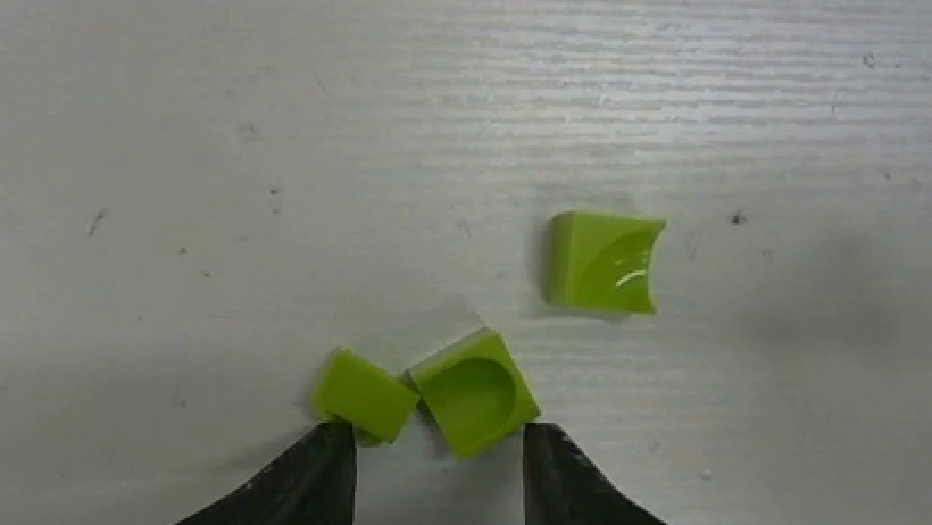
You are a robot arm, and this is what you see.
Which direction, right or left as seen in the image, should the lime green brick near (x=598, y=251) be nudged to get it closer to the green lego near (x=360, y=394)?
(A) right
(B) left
(B) left
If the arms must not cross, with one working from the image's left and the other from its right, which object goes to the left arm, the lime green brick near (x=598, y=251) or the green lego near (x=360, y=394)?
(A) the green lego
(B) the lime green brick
(A) the green lego
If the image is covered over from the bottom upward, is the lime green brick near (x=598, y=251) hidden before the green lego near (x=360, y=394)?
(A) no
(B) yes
(A) no
